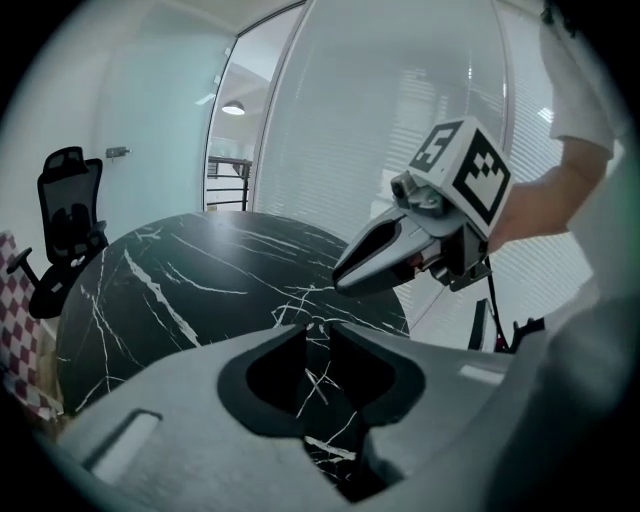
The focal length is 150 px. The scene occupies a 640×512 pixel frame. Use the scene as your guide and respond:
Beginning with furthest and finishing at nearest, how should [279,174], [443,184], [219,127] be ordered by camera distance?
[219,127], [279,174], [443,184]

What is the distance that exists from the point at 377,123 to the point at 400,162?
0.189 meters

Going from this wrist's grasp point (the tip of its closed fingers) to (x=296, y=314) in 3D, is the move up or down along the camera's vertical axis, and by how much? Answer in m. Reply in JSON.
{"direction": "down", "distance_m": 0.054}

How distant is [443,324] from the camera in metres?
0.530

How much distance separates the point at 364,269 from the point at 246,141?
2990 mm

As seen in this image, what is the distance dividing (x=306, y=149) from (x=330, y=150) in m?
0.131

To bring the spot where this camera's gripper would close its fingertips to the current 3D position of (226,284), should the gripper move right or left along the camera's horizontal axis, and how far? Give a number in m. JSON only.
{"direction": "left", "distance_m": 0.186}

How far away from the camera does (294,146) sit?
26.25 inches

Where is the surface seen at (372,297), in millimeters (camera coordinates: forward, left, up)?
(334, -125, -105)

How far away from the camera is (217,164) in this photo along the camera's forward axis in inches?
62.68

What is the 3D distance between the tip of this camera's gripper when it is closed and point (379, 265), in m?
0.065

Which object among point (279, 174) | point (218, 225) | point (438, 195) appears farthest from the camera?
point (279, 174)

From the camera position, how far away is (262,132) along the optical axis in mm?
717

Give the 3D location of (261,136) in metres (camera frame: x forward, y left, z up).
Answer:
(0.728, 0.339, 0.684)

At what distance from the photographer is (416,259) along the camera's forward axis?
0.391 feet

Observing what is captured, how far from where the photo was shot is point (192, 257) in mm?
292

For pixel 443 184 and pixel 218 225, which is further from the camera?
pixel 218 225

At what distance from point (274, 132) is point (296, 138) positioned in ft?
0.562

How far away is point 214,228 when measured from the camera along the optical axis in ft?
1.430

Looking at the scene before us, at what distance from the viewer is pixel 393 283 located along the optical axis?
0.436ft

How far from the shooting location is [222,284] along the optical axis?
10.17 inches

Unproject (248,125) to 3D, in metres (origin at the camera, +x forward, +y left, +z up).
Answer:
(1.965, 1.193, 2.151)

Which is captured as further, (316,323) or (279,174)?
(279,174)

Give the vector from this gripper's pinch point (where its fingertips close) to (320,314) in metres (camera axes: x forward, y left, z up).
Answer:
(0.152, 0.006, -0.059)

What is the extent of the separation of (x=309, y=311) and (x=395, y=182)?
0.781ft

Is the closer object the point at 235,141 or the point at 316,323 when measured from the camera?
the point at 316,323

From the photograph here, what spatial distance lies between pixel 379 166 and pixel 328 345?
0.609 meters
